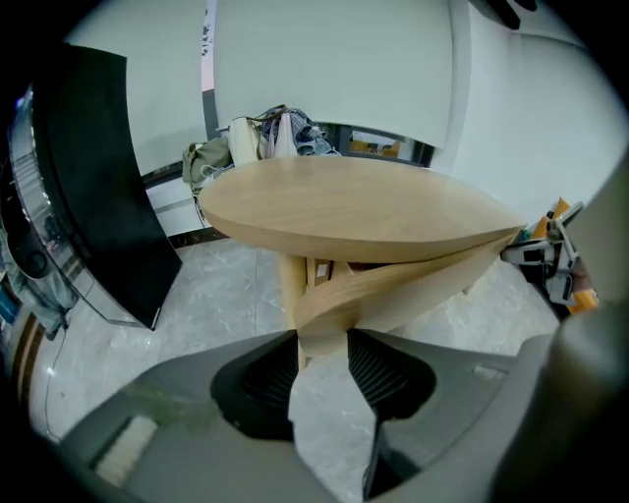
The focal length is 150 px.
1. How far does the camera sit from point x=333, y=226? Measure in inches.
around 3.1in
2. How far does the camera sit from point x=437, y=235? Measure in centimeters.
around 8.0cm
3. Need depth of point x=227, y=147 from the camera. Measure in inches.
around 23.1in
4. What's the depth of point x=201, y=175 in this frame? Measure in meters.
around 0.535m
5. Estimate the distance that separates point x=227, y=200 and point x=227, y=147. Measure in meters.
around 0.769m
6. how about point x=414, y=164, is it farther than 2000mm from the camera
no
